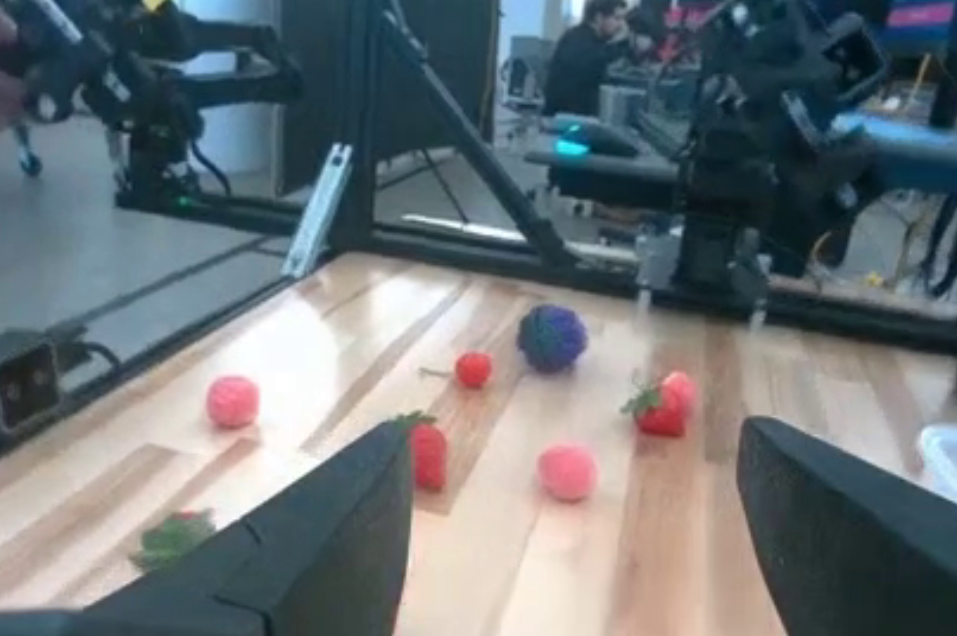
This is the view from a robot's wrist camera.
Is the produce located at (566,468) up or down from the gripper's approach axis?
down
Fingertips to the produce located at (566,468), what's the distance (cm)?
31.9 cm
